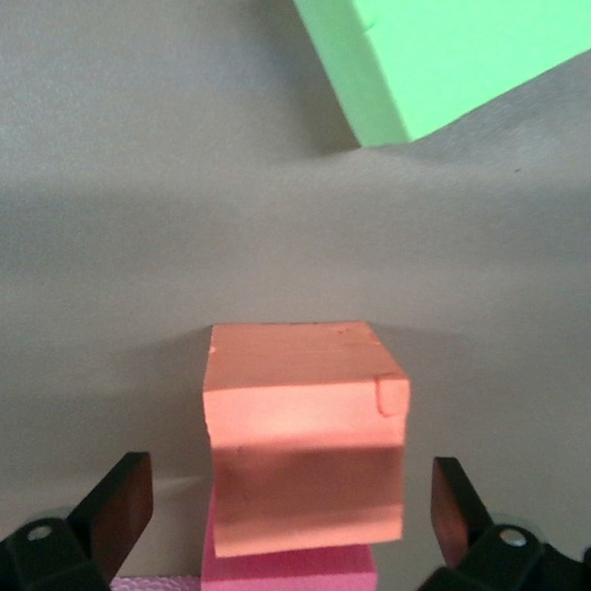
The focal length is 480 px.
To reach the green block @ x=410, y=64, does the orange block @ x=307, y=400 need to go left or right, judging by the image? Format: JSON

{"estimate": "right"}

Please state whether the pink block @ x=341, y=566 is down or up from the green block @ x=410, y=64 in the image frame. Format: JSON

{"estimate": "down"}

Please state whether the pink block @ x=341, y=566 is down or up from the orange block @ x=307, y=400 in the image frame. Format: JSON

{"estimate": "down"}

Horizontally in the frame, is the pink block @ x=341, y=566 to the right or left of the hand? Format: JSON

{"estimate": "right"}

